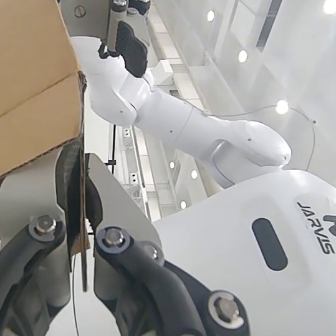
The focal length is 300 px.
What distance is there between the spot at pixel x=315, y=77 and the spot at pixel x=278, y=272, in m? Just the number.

4.89

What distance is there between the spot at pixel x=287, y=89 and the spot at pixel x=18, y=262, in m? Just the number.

5.44

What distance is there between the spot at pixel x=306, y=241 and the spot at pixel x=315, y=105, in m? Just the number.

4.84

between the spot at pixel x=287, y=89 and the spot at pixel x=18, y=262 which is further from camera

spot at pixel x=287, y=89

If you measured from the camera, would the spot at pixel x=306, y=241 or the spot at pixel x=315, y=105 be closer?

spot at pixel x=306, y=241

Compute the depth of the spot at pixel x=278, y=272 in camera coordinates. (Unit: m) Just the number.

0.39

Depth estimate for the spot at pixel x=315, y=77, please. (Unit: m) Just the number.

4.69

